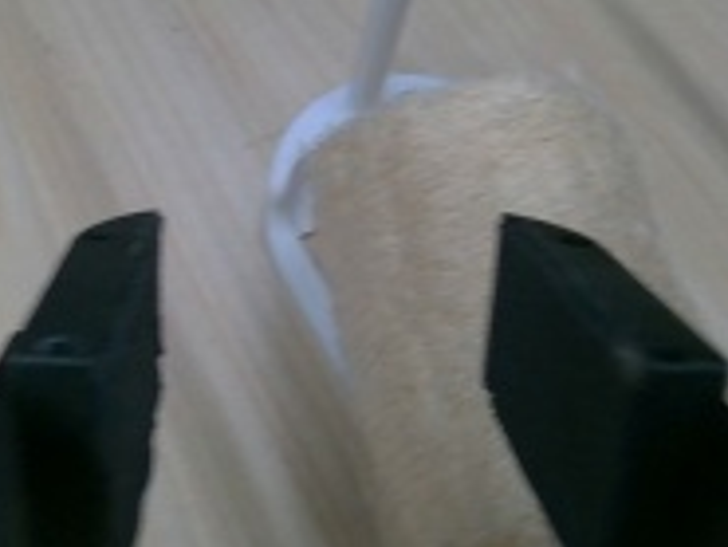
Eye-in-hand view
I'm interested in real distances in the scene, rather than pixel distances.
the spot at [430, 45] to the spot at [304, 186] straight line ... 66 millimeters
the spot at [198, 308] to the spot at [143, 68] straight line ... 69 millimeters
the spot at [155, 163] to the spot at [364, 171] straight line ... 73 millimeters
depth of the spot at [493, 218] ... 145 millimeters
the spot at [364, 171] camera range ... 153 millimeters
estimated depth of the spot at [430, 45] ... 239 millimeters
